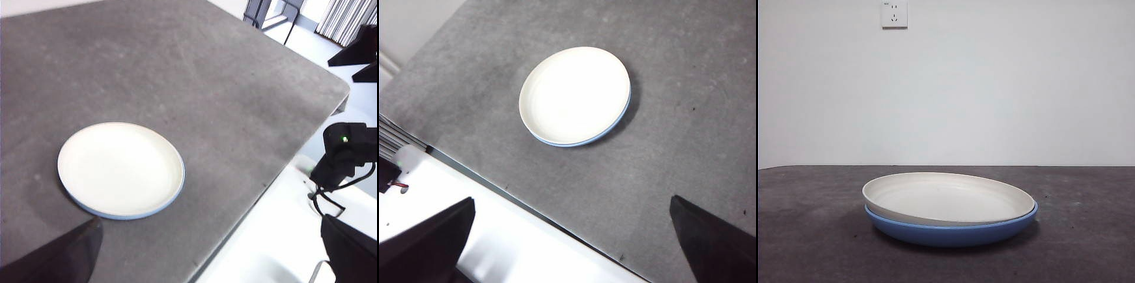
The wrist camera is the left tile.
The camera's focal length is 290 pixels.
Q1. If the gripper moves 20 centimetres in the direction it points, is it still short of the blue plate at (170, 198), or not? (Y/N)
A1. Y.

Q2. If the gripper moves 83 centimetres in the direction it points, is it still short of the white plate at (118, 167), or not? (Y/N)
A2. N.

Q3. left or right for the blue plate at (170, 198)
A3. Left.

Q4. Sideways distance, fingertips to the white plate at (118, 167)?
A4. Left by 17.1 centimetres.

